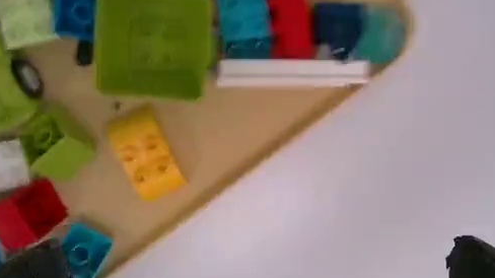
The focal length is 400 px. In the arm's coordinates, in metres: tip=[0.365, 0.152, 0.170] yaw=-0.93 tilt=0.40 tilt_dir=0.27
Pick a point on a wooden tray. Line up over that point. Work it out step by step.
Wooden tray: pixel (229, 134)
Going straight down, the gripper lands at: (218, 140)
Gap right in the picture ≈ 0.008 m
Gap up in the picture ≈ 0.004 m
Picture right, in the arm's axes = (cos(yaw), sin(yaw)) = (cos(-0.93), sin(-0.93)) = (0.598, -0.802)
Picture up, in the arm's axes = (-sin(yaw), cos(yaw)) = (0.802, 0.598)
Move = gap right × picture right + gap up × picture up = 0.008 × (0.598, -0.802) + 0.004 × (0.802, 0.598) = (0.008, -0.004) m
Goal = tip + move = (0.365, 0.152) + (0.008, -0.004) = (0.373, 0.148) m
Distance to move = √(0.008² + (-0.004)²) = 0.009 m
Lined up before moving (within 0.02 m)? 0.009 < 0.02, so yes
